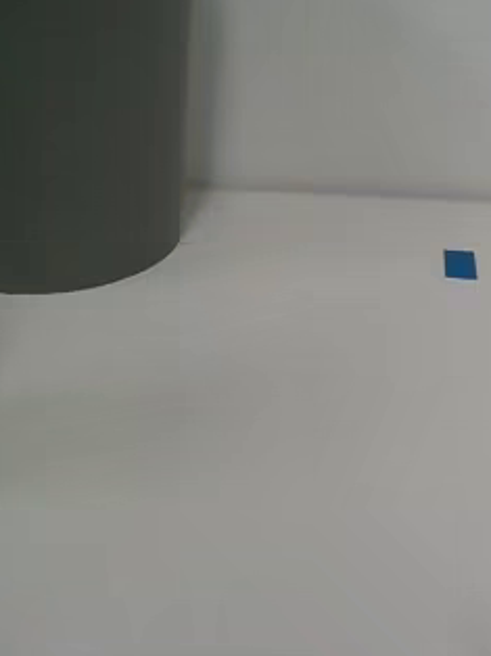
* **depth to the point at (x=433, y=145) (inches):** 22.5
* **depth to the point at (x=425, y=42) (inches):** 21.0
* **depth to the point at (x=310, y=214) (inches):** 22.4
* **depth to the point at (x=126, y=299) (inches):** 18.3
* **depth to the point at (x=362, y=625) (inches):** 10.9
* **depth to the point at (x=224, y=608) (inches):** 11.1
